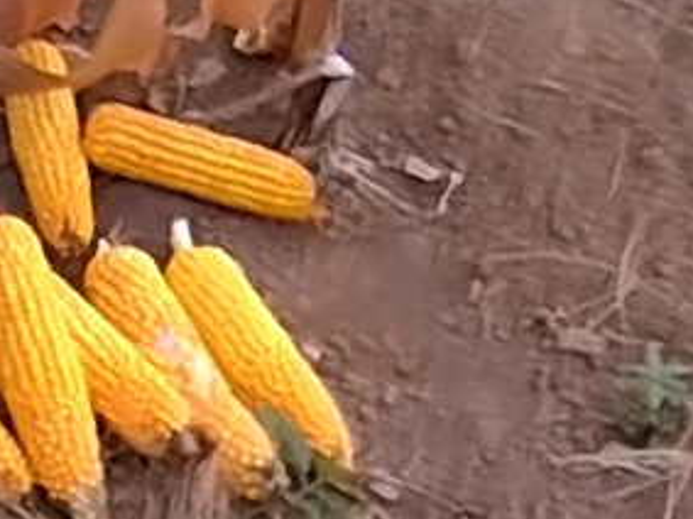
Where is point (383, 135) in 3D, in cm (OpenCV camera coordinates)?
(3.4, -11.6, 135.1)

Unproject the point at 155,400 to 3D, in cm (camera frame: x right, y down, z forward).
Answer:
(-13.3, 9.8, 97.8)

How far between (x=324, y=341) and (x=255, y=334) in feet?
0.335

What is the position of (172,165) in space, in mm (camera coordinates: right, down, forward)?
(-146, -80, 1188)

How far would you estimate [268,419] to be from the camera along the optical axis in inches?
39.94

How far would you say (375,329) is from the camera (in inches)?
46.45

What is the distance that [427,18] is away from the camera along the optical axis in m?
1.464

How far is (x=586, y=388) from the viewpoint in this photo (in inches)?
45.56

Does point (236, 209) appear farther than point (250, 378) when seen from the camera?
Yes

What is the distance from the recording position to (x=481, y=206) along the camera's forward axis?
129.0 cm

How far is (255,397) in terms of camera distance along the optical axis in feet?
3.357

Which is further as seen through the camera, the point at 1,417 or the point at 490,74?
the point at 490,74

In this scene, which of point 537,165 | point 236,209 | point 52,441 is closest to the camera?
point 52,441

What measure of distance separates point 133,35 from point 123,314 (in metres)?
0.238

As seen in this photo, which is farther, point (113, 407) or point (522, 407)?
point (522, 407)

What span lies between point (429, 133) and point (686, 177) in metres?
0.248

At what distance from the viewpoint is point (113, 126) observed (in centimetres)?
119.7

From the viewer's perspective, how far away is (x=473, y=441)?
1.094 metres

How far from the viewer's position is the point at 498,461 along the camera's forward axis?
42.48 inches

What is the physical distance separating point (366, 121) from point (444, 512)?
463mm

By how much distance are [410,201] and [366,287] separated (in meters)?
0.110

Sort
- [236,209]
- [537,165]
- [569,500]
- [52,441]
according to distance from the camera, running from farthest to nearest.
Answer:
[537,165], [236,209], [569,500], [52,441]

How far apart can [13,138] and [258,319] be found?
0.288 meters
